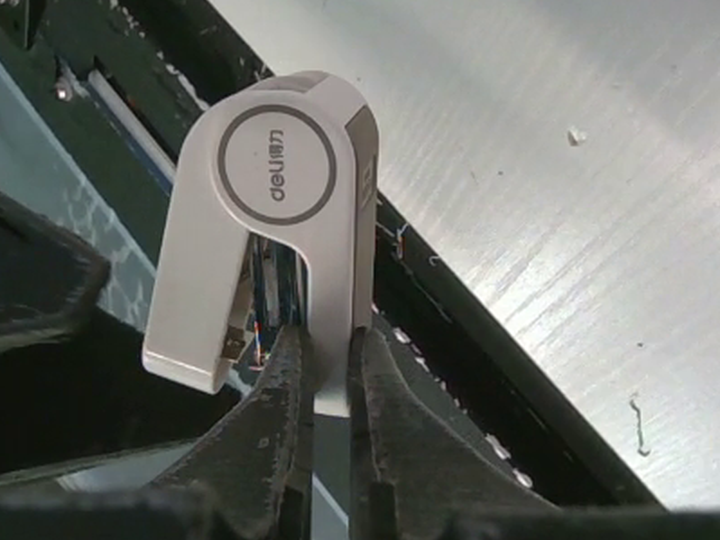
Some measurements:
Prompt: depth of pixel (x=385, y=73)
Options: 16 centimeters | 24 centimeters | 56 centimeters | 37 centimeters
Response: 24 centimeters

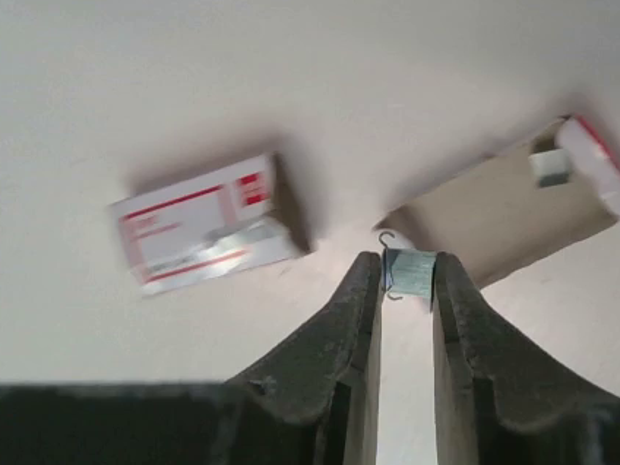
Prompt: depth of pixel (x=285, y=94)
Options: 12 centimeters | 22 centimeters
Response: 22 centimeters

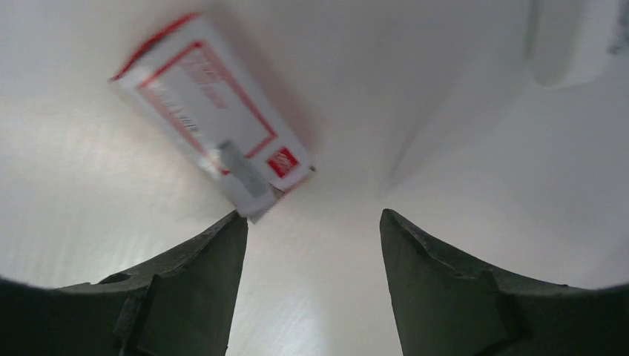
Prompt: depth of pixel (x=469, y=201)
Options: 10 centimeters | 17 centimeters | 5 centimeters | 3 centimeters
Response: 17 centimeters

